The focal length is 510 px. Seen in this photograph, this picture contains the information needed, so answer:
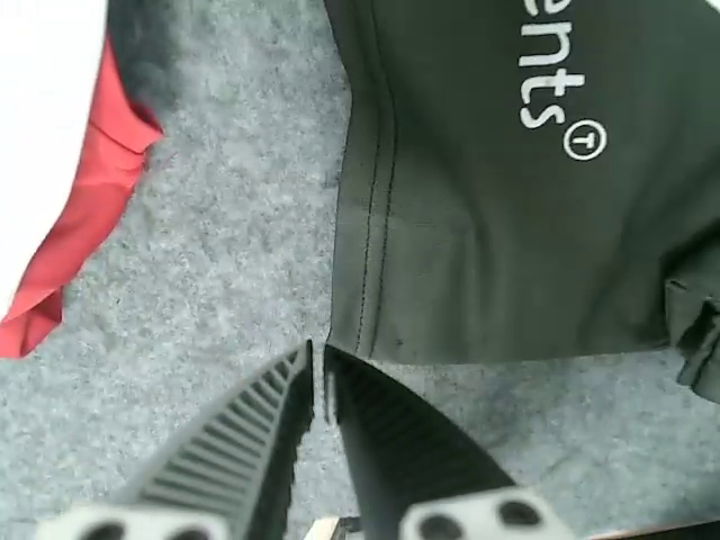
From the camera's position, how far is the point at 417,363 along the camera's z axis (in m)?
0.19

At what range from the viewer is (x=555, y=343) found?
7.67 inches

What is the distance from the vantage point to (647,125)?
0.16 metres

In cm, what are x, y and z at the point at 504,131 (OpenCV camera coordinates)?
(4.7, -4.2, 15.7)

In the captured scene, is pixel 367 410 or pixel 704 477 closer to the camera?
pixel 367 410

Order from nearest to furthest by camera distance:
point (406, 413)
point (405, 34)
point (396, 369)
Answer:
point (406, 413), point (405, 34), point (396, 369)

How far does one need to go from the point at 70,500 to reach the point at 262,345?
0.330ft

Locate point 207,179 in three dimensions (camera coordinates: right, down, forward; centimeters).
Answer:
(-4.4, -2.7, 15.7)

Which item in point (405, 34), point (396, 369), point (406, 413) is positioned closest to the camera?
point (406, 413)

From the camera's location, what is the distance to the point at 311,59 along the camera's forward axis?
14.4 cm

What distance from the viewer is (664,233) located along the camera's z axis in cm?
17.9

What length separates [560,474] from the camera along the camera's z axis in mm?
233

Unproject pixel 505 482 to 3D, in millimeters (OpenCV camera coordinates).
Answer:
(25, 34, 81)

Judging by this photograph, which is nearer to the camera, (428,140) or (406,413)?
(406,413)

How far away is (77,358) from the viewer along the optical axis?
174 mm

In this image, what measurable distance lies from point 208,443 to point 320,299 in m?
0.09

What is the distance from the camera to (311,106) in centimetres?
15.0

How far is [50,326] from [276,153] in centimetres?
9.0

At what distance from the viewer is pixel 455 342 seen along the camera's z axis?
18.9cm

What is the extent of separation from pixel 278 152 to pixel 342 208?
0.03m

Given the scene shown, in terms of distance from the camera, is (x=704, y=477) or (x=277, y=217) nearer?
(x=277, y=217)

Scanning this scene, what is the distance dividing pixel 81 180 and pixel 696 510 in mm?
296
